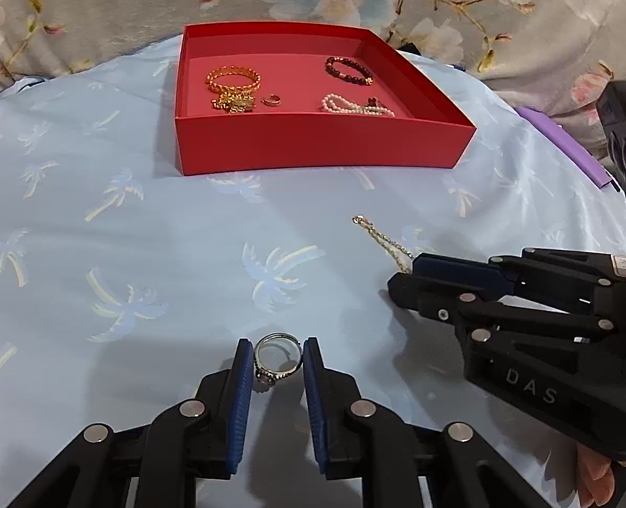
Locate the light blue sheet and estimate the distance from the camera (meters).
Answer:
(68, 249), 0.148 meters

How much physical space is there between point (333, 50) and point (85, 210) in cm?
36.8

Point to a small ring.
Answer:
(273, 101)

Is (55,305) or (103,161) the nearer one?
(55,305)

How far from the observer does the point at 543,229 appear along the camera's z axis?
24.8 cm

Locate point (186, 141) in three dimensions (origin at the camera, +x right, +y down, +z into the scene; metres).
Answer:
(-0.079, -0.073, 0.185)

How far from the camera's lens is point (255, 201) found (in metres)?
0.200

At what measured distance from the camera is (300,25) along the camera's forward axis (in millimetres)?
335

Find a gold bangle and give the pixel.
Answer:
[233,78]

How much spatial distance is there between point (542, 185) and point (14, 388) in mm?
495

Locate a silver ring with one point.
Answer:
(275,356)

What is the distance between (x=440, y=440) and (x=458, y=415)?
2.95 inches

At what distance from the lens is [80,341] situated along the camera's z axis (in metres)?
0.116

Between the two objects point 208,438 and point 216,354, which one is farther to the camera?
point 216,354

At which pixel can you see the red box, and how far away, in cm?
(319, 142), 21.6 cm

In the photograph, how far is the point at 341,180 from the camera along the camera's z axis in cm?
23.0

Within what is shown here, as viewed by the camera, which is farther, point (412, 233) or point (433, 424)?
point (412, 233)

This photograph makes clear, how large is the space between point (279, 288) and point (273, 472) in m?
0.087

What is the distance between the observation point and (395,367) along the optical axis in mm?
139

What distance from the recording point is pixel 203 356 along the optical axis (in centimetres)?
12.7

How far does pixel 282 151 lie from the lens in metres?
0.214

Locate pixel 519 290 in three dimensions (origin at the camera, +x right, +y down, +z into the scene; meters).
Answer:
(0.110, 0.018, 0.144)

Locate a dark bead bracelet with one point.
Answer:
(348, 70)
